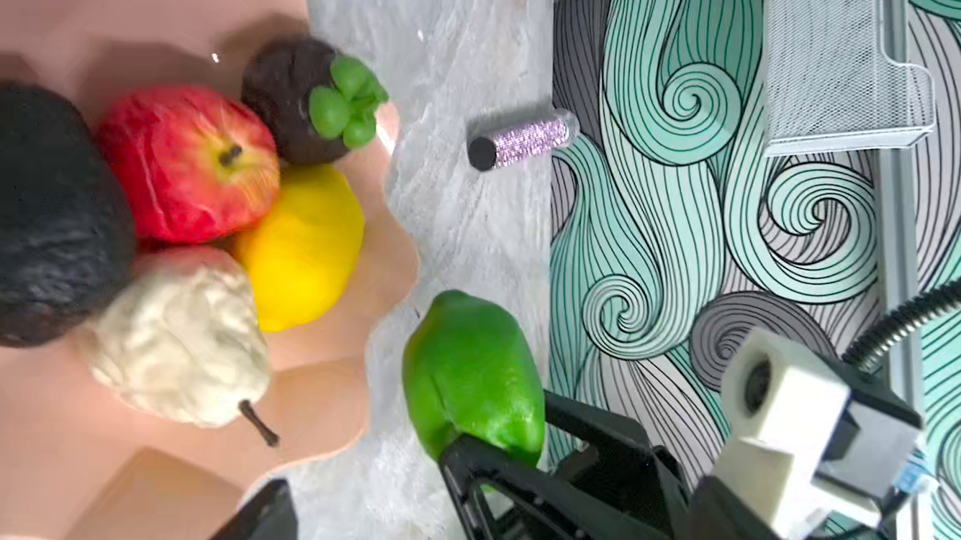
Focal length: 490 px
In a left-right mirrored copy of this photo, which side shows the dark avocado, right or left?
right
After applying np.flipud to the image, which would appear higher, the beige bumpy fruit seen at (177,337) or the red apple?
the beige bumpy fruit
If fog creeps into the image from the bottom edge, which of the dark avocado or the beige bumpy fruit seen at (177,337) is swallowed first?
the beige bumpy fruit
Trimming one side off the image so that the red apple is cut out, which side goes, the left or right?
left
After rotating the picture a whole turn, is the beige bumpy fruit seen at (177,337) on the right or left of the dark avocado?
right
